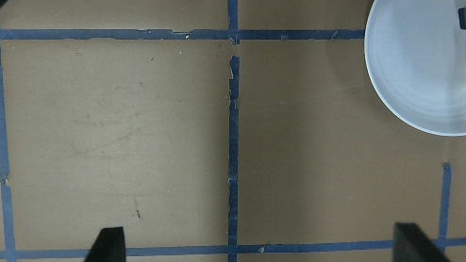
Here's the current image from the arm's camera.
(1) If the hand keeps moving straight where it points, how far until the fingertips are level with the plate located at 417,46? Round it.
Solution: 31 cm
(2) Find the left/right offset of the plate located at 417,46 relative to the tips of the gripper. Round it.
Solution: 19 cm right
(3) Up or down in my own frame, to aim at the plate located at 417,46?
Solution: Up
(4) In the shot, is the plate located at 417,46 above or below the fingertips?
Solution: Above
